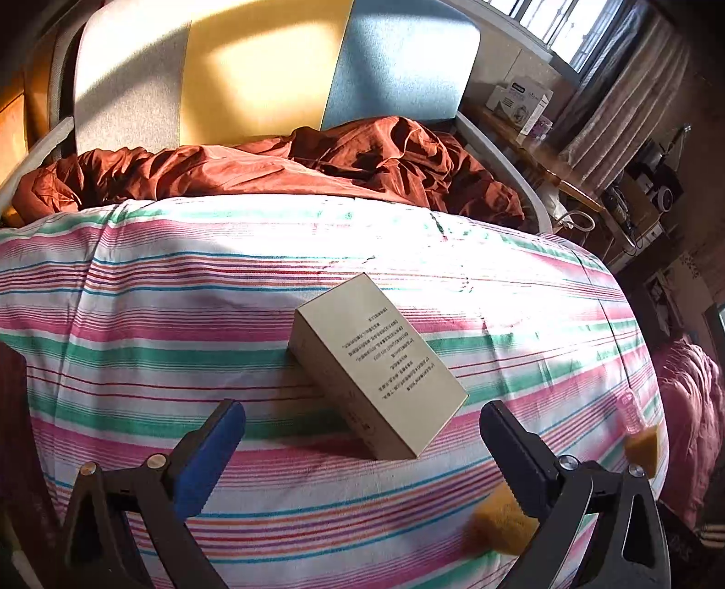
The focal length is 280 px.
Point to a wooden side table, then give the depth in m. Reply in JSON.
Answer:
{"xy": [538, 144], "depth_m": 0.837}

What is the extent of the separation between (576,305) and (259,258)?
1.361 feet

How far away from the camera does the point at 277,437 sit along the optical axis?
0.144 m

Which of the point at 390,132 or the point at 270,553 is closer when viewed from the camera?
the point at 270,553

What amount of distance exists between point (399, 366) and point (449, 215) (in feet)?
0.829

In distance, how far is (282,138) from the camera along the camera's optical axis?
38.7 centimetres

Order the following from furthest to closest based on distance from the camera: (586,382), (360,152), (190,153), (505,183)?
(505,183) → (360,152) → (586,382) → (190,153)

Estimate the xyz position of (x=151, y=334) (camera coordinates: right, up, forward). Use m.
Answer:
(-0.142, -0.023, 0.149)

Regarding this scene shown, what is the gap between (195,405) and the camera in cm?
13.8

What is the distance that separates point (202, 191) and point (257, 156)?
0.067 metres

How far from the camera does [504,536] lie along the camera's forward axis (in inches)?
4.51

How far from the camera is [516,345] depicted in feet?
0.800

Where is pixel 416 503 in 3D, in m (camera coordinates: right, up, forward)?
(0.036, -0.135, 0.143)

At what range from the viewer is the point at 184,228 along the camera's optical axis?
0.657 ft

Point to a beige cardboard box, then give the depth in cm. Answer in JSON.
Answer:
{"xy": [376, 364], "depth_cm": 13.7}

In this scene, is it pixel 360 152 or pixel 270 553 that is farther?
pixel 360 152

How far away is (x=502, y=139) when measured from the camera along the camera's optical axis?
0.729 meters

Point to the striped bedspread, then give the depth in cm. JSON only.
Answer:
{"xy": [179, 342], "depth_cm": 15.4}

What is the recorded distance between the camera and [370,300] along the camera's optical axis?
0.158 meters

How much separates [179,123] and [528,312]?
83.2 cm

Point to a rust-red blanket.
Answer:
(317, 167)
